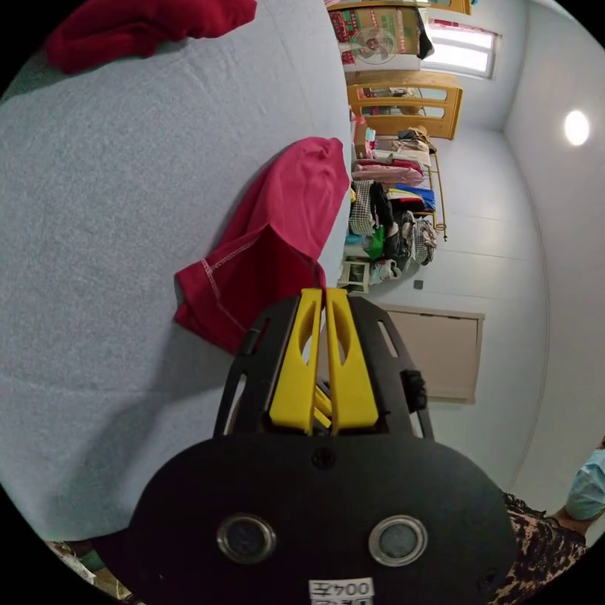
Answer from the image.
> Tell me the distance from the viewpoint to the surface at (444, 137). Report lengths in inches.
81.8 inches
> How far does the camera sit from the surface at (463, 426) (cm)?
162.3 centimetres
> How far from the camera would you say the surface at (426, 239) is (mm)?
1704 millimetres
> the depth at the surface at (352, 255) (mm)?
2020 millimetres
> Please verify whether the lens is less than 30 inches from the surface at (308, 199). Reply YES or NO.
YES
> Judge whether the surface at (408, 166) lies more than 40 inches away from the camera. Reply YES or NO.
YES
